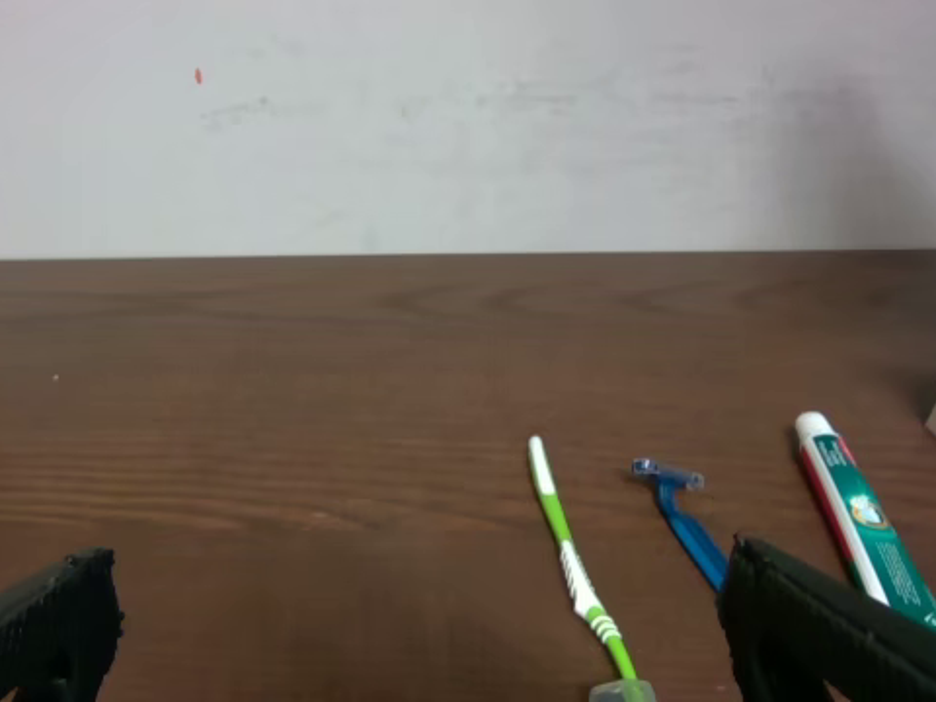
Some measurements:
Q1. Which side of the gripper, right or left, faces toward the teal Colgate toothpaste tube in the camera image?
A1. right

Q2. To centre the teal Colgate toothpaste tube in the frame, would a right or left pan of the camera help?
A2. right

